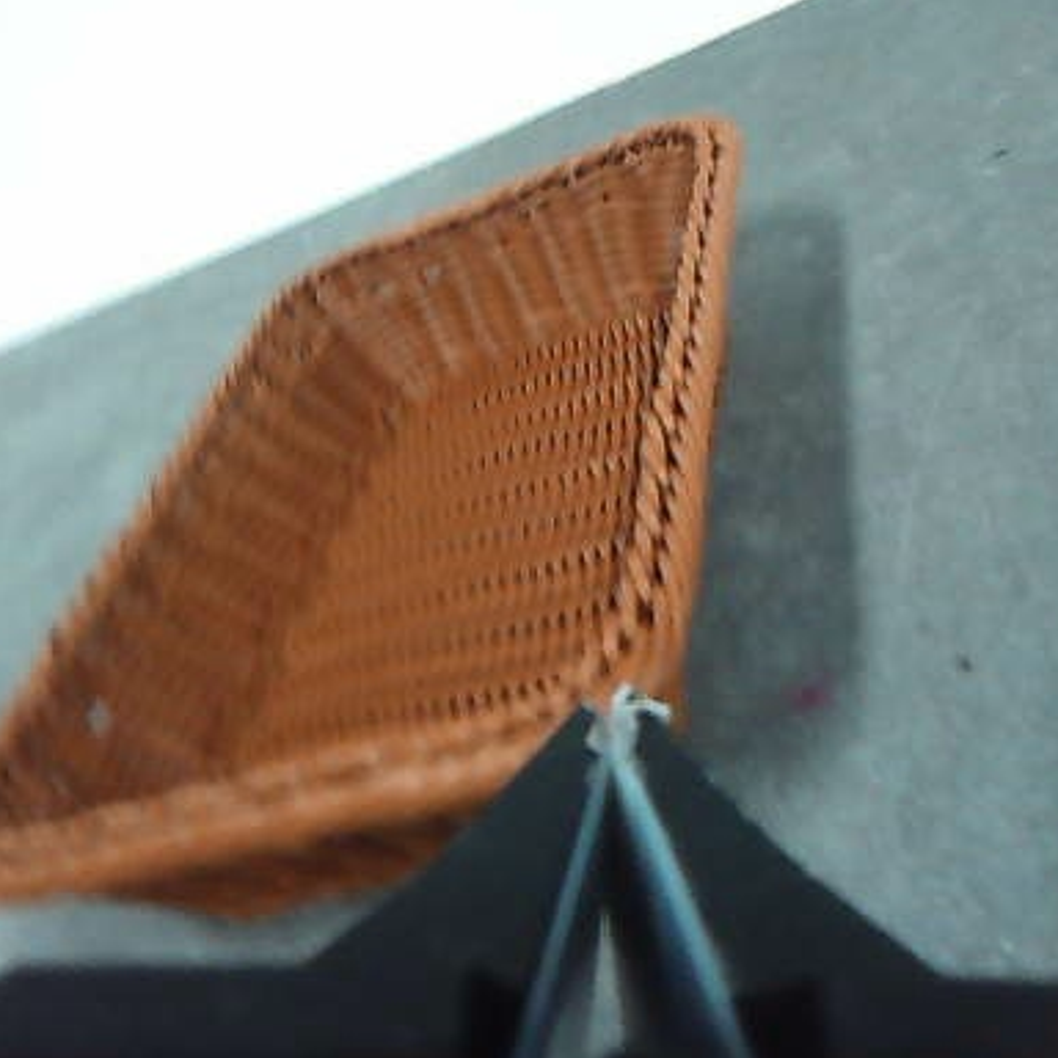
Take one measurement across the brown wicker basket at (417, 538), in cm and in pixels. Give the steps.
True size ≈ 27.9 cm
Edge pixels: (202, 907), (722, 121)
Size in pixels = √((722 − 202)² + (907 − 121)²) = 942 px
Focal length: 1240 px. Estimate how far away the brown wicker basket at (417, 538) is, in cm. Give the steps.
Distance from the camera = focal length × true size ÷ size in pixels = 1240 × 27.9 ÷ 942 = 36.7 cm
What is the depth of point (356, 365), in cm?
46.0
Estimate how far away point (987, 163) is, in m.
0.449
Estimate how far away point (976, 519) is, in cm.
31.5
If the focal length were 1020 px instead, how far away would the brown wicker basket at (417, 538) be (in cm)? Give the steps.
Distance from the camera = focal length × true size ÷ size in pixels = 1020 × 27.9 ÷ 942 = 30.2 cm
